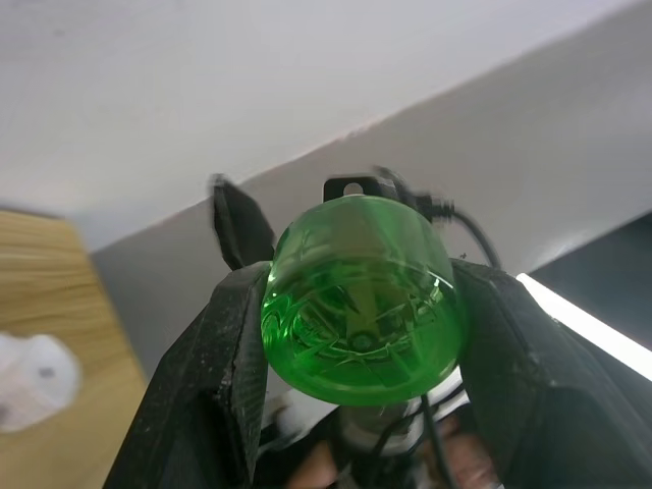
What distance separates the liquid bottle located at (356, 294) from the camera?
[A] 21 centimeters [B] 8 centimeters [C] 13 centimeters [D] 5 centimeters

[B] 8 centimeters

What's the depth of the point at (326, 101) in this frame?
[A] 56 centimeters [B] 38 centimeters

[A] 56 centimeters

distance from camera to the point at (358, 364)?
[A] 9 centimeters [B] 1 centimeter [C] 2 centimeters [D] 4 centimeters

[A] 9 centimeters

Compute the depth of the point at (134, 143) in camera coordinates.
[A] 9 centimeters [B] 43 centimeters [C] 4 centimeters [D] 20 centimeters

[B] 43 centimeters

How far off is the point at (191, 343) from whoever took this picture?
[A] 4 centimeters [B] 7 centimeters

[B] 7 centimeters

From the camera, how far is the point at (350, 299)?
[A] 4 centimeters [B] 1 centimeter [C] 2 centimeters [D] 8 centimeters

[D] 8 centimeters

